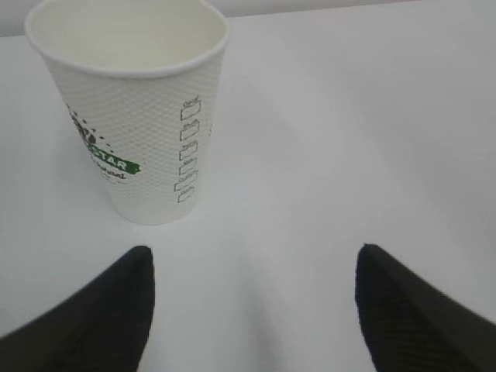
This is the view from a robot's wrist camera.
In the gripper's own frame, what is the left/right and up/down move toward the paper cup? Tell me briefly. You'd go 5.5 cm left and 4.9 cm up.
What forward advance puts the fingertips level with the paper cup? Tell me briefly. 5.5 cm.
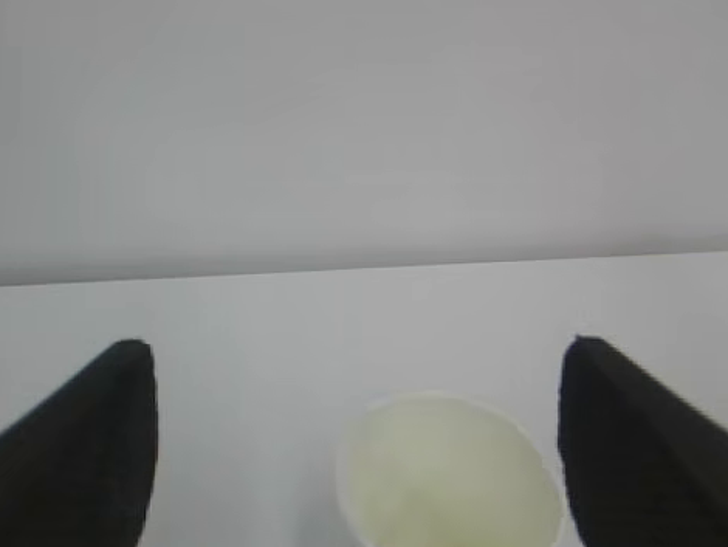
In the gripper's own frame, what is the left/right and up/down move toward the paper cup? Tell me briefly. You'd go 4.8 cm right and 19.4 cm down.
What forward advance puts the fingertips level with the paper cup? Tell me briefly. 18.4 cm.
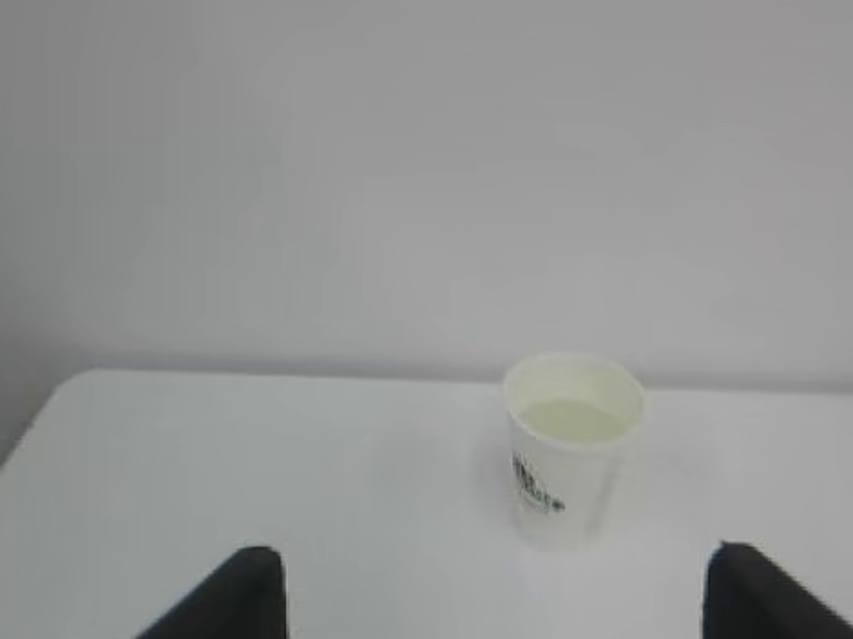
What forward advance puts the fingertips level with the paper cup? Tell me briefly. 41.7 cm.
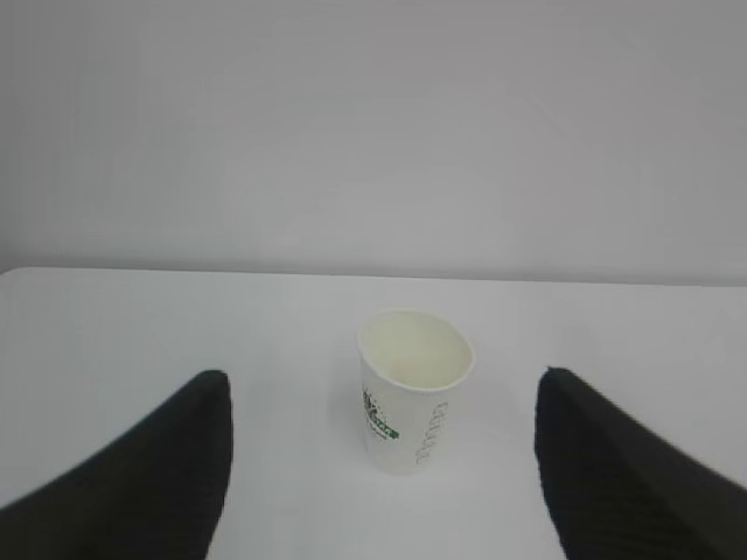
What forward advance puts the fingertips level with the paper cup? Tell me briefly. 32.0 cm.
